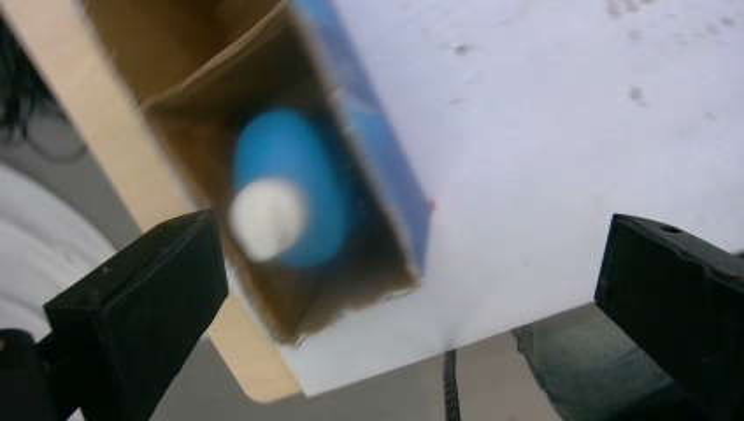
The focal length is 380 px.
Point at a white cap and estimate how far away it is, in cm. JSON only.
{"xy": [267, 209], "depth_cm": 15.9}
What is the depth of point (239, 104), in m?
0.272
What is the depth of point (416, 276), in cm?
19.4
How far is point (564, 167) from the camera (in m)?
0.322
